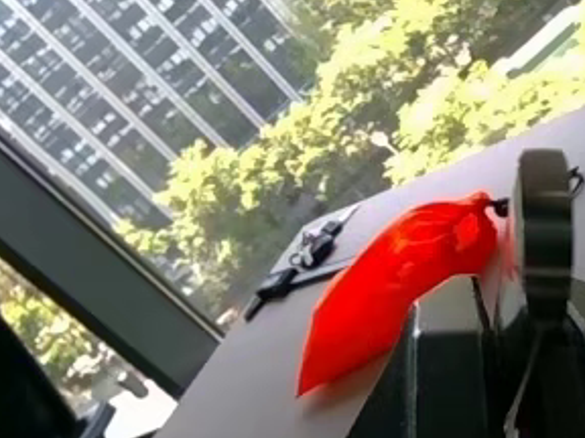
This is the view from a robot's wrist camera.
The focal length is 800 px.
### Say which is more distant from the camera: the spot at (283, 426) or the spot at (303, 236).
spot at (303, 236)

### Say which is more distant from the camera: the spot at (464, 278) or the spot at (358, 268).
spot at (358, 268)

### Say which is more distant from the camera: the spot at (563, 280) or the spot at (283, 434).
spot at (283, 434)

